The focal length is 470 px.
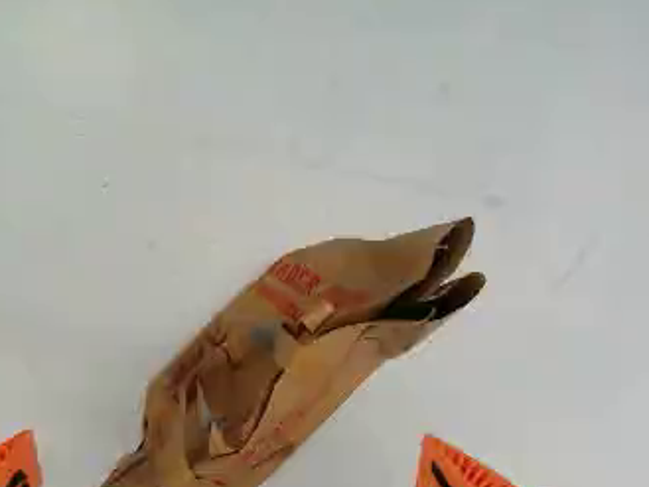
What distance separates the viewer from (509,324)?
0.662 meters

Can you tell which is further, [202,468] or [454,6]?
[454,6]

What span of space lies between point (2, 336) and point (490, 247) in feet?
2.124

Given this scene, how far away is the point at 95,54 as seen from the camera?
2.010ft

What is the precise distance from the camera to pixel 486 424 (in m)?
0.642

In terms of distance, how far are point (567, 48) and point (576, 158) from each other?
13.6 centimetres

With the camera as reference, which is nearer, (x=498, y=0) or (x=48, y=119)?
(x=48, y=119)

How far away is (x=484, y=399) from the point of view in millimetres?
646

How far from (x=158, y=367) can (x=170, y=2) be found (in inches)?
18.09

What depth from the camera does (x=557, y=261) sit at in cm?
67.9

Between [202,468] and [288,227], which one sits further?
[288,227]

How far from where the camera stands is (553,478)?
64.9 centimetres

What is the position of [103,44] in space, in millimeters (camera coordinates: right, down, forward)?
(-279, -251, 616)

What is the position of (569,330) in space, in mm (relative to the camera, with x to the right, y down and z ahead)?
(313, 117, 673)

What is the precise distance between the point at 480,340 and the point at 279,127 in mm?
378

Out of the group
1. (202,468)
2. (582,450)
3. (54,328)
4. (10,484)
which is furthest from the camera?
(582,450)

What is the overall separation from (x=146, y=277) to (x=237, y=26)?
0.331m

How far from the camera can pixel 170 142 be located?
0.615 meters

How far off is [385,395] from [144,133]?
462mm

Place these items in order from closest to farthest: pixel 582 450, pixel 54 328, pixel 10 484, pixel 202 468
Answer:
1. pixel 10 484
2. pixel 202 468
3. pixel 54 328
4. pixel 582 450

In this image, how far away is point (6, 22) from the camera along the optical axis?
0.599 m

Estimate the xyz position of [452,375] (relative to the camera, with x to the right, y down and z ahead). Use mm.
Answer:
(168, 175, 643)

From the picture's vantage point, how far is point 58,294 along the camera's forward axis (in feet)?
1.863
